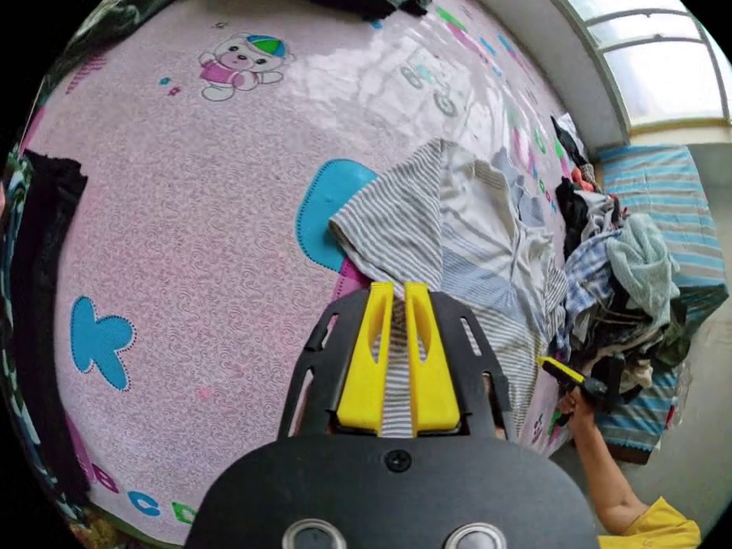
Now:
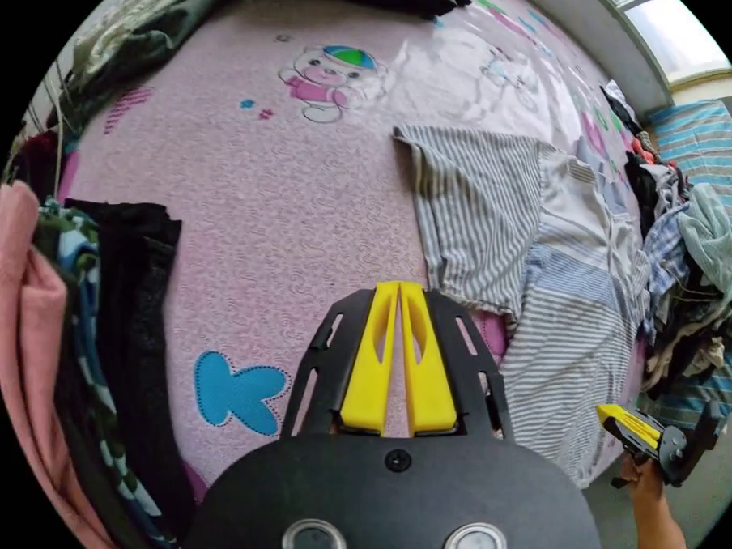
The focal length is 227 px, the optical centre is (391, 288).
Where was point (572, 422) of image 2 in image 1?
hidden
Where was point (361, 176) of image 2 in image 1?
[229, 148]
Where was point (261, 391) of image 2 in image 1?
[114, 341]
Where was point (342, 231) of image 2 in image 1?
[198, 196]
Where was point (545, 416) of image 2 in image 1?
hidden
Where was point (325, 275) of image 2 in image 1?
[175, 235]
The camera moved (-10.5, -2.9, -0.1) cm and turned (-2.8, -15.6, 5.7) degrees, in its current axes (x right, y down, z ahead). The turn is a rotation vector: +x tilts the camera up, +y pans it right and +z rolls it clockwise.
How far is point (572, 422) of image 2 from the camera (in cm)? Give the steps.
Match in image 1: hidden, so can't triangulate
Depth ≈ 30.8 cm
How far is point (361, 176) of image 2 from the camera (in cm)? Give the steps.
Match in image 1: (229, 148)
Lens distortion: too large to triangulate
Depth ≈ 21.6 cm
